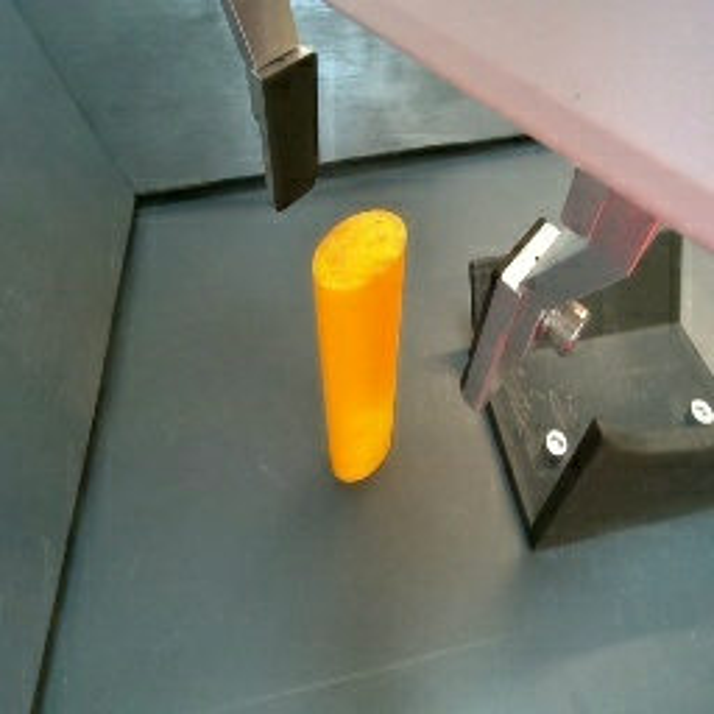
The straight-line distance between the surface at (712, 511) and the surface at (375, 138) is 26 cm.
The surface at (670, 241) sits 24 cm from the camera.
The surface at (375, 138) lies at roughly 32 cm from the camera.
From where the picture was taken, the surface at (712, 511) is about 20 cm away.
